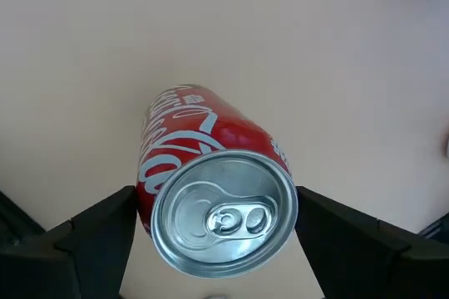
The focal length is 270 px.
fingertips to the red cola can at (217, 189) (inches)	0.8
